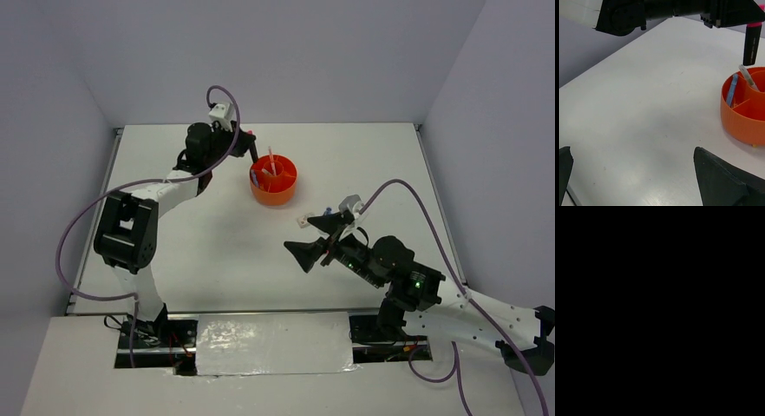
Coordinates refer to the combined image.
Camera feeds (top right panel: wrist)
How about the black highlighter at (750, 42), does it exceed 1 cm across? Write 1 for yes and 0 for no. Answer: 1
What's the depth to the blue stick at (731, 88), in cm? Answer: It's 43.3 cm away.
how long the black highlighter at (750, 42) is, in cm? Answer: around 7.5 cm
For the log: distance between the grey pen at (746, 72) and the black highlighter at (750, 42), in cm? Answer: 7.1 cm or so.
